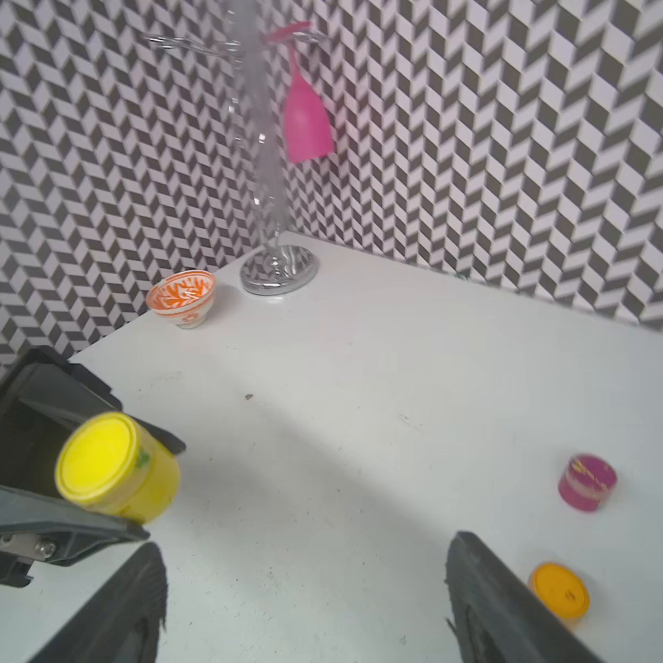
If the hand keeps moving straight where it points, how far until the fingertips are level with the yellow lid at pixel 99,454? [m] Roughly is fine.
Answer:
0.04
